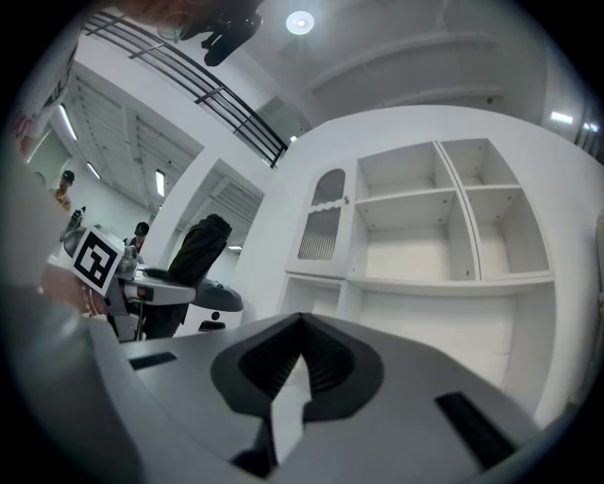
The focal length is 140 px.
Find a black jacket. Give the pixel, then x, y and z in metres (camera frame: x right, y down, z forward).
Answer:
(200,250), at (-0.168, 0.013, 0.199)

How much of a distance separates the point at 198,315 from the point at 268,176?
199.4cm

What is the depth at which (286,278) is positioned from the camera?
2.073 ft

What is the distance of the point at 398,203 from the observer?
495 millimetres

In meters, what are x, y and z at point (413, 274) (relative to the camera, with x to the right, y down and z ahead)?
(0.479, 0.142, 0.527)

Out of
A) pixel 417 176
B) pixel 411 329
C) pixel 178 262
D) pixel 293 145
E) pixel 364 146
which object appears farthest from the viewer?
pixel 293 145

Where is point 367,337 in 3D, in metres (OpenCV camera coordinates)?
(0.036, 0.055, 0.069)

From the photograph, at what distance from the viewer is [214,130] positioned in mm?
1340

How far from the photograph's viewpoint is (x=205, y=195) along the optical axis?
2.536 m

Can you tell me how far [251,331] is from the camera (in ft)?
0.251

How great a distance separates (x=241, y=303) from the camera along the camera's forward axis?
90.6 cm

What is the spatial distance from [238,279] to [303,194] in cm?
112.6

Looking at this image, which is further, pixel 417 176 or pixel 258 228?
pixel 258 228

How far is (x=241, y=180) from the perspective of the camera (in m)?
1.789

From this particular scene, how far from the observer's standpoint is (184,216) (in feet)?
12.859

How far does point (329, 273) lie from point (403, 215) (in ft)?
1.364

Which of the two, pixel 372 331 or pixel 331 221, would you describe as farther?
pixel 331 221

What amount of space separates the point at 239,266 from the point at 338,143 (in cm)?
180.8
